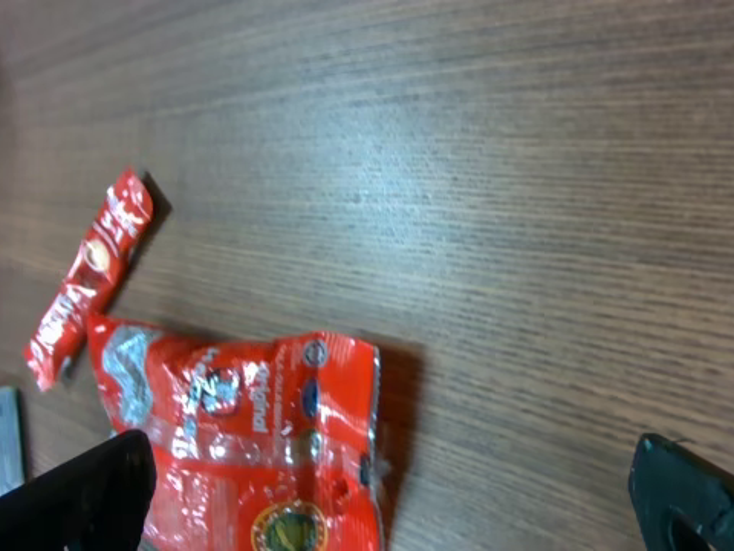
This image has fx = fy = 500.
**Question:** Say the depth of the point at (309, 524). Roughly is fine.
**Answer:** 0.18 metres

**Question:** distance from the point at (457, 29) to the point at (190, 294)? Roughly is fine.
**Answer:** 0.17 metres

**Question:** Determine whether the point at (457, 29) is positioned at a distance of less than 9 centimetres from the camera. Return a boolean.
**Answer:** False

